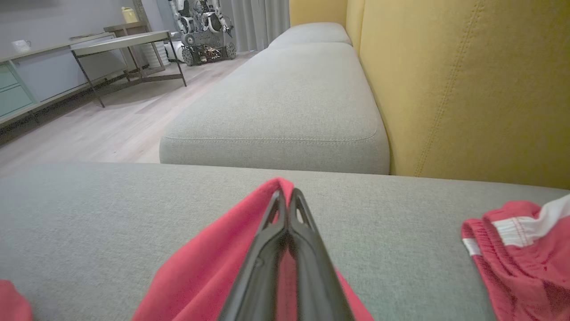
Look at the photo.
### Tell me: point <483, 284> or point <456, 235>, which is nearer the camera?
point <483, 284>

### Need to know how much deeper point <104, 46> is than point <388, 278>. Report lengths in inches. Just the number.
54.0

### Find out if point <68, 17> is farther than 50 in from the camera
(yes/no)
yes

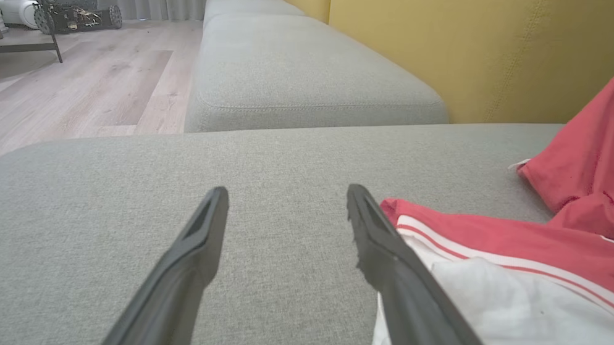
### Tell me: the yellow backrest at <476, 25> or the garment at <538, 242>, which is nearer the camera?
garment

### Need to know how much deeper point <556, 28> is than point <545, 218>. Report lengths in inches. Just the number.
10.9

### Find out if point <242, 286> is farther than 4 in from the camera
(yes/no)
yes

